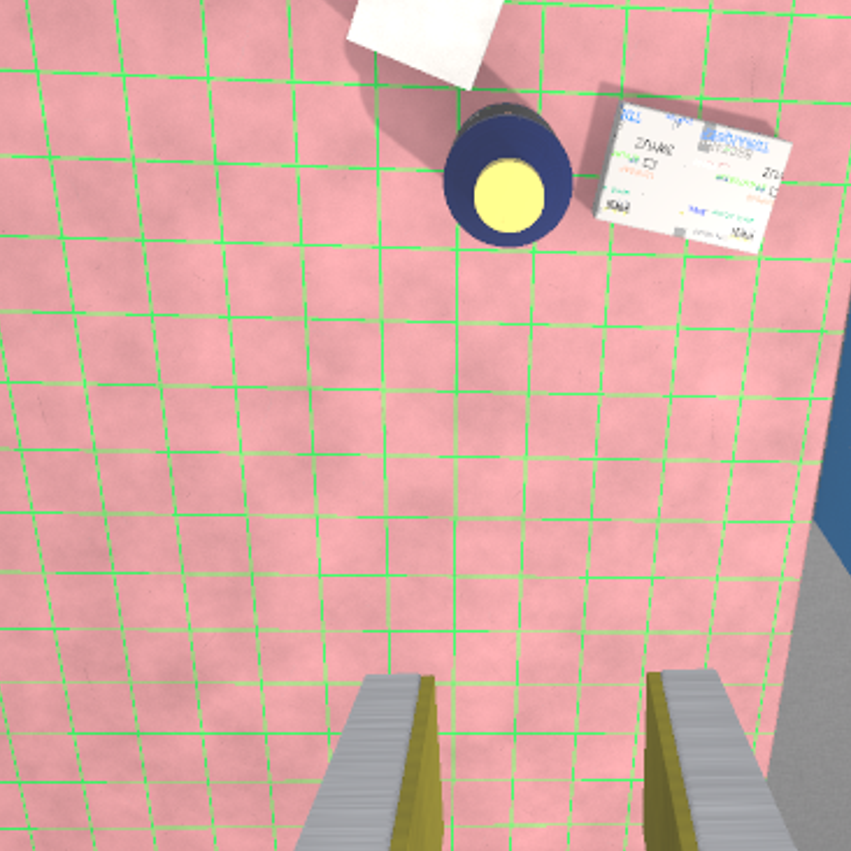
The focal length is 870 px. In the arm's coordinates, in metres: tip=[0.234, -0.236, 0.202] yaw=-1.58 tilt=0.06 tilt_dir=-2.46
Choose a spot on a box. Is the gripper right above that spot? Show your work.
Box: pixel (689, 177)
Spot straight below the gripper: (508, 227)
Error right in the image: about 0.100 m
Error up in the image: about 0.004 m
Image right, in the arm's axes = (cos(yaw), sin(yaw)) = (cos(-1.58), sin(-1.58)) = (-0.009, -1.000)
Image up, in the arm's axes = (-sin(yaw), cos(yaw)) = (1.000, -0.009)
Move = error right * image right + error up * image up = 0.100 * (-0.009, -1.000) + 0.004 * (1.000, -0.009) = (0.003, -0.100) m
Target = tip + move = (0.234, -0.236) + (0.003, -0.100) = (0.237, -0.336) m
Distance to move = sqrt(0.003^2 + (-0.100)^2) = 0.100 m
Lined up (within 0.02 m)? 0.100 >= 0.02, so no
